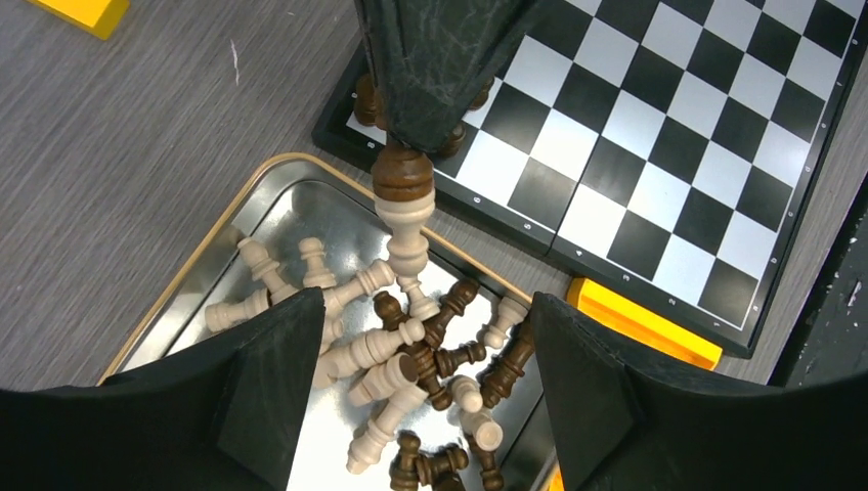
Which side of the frame should the arm head for if it wants to touch the board located at (634, 166): right or left?
[a] left
[b] right
Answer: b
Using the usual image convention with the origin at the top-left corner, which has a greater row index: the dark brown pawn located at (468, 353) or the dark brown chessman located at (447, 460)?
[a] the dark brown pawn
[b] the dark brown chessman
Answer: b
Want the board located at (634, 166) closer to the image centre? Push it from which side, left or right?
[a] right
[b] left
Answer: a
If the image is read out row by row starting from the top, is the dark brown pawn located at (468, 353) reached before the dark brown chessman located at (447, 460)?
[a] no
[b] yes
Answer: b
